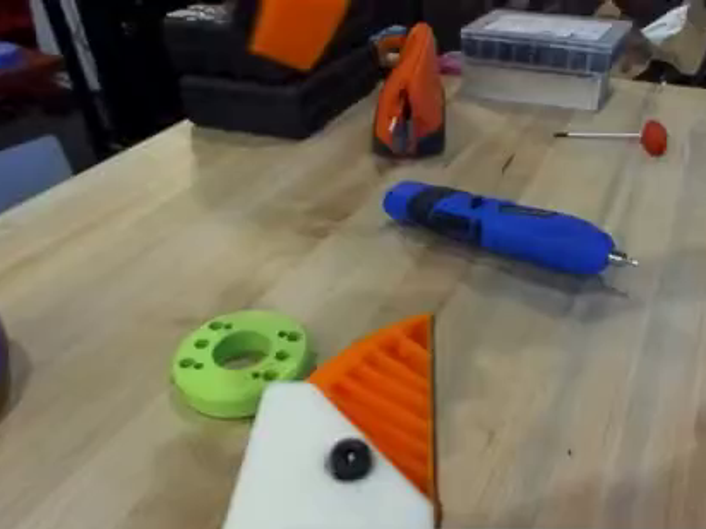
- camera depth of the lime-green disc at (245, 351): 427 millimetres
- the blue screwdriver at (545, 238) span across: 42 millimetres
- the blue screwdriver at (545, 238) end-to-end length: 223 millimetres
